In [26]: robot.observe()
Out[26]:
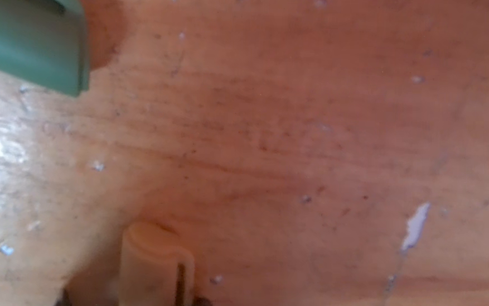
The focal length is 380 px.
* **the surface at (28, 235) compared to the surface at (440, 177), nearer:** The surface at (28, 235).
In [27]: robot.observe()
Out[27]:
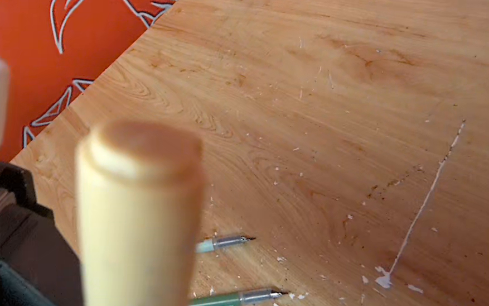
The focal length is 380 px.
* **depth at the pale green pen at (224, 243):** 420 millimeters.
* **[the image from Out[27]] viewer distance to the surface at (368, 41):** 537 millimeters.
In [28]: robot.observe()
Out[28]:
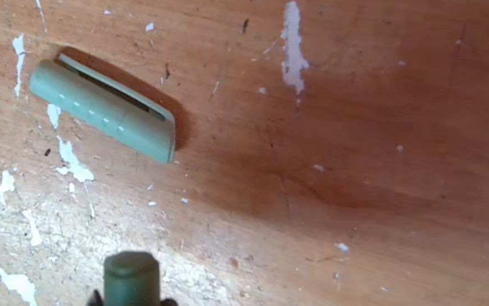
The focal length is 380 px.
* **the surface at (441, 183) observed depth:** 146 millimeters.
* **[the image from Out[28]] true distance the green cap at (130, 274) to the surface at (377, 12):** 107 millimeters.
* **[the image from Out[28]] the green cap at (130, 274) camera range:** 77 millimeters.
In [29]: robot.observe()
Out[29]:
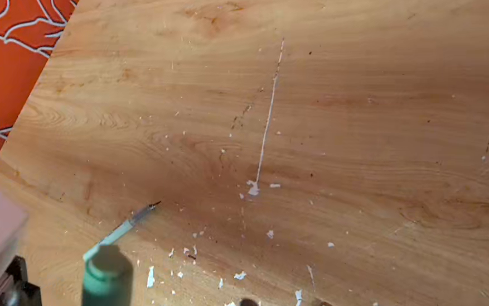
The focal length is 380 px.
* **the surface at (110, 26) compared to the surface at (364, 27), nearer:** The surface at (364, 27).
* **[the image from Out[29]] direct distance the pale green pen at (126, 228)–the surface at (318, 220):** 212 millimeters.
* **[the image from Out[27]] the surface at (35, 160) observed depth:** 605 millimeters.
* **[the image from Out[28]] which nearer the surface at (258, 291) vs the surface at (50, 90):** The surface at (50, 90).
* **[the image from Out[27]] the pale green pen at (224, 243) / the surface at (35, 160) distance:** 398 millimeters.
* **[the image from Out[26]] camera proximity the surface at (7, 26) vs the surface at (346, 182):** The surface at (7, 26).
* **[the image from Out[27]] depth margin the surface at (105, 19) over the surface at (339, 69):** 181 millimeters.
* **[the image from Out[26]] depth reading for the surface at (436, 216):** 106 millimeters.
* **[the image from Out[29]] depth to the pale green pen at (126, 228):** 435 millimeters.
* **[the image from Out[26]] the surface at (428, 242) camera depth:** 109 millimeters.
